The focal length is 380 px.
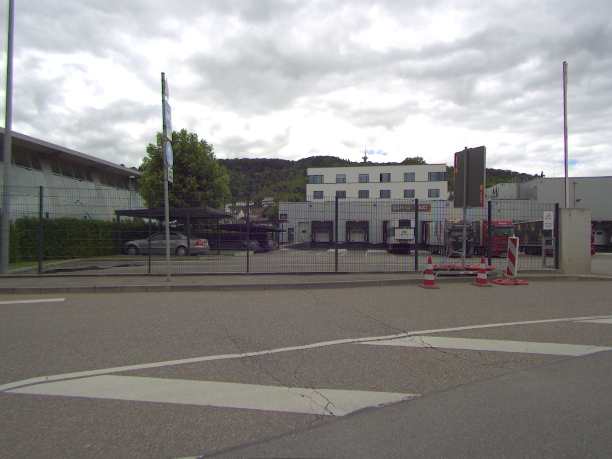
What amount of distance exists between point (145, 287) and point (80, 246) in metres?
12.4

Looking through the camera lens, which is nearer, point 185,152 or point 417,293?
point 417,293

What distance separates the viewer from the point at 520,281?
1049 centimetres

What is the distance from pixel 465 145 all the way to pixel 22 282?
1140cm

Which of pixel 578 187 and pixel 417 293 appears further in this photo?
pixel 578 187

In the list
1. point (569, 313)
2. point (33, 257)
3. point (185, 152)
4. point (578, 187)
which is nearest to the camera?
point (569, 313)

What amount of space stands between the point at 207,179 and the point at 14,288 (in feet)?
68.1

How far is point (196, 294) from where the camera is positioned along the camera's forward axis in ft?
24.1

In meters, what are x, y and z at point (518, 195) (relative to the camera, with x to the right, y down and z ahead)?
(30.91, -4.77, 56.64)

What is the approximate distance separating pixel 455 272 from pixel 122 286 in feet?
28.4

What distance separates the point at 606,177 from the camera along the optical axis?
2108 inches

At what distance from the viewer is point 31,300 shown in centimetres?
632

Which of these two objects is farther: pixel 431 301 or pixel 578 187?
pixel 578 187

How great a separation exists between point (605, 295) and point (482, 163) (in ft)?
13.4

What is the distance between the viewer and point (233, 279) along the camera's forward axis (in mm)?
8497

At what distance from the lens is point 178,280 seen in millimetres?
8195

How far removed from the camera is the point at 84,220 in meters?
18.1

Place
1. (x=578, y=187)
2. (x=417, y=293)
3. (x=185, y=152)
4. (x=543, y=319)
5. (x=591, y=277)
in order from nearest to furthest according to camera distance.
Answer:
(x=543, y=319)
(x=417, y=293)
(x=591, y=277)
(x=185, y=152)
(x=578, y=187)

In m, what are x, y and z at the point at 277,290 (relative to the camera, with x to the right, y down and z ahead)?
(-0.63, 1.27, 8.11)

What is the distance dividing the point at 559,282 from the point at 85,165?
46279mm

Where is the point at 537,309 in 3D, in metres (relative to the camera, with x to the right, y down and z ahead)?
(4.31, 1.44, 7.27)

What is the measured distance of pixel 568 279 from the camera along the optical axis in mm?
11297

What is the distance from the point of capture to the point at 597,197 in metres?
53.6
